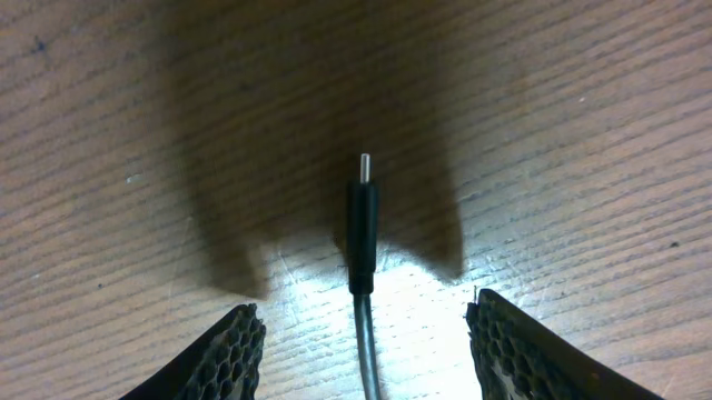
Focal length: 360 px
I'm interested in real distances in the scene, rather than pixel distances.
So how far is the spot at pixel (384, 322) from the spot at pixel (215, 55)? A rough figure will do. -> about 9 centimeters
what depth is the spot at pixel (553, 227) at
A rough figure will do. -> about 10 centimeters
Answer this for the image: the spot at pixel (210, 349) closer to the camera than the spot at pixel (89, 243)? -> yes
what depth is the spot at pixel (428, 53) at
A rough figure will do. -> about 8 centimeters
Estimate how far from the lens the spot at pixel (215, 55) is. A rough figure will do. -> about 8 centimeters
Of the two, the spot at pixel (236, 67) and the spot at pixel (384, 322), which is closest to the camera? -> the spot at pixel (236, 67)
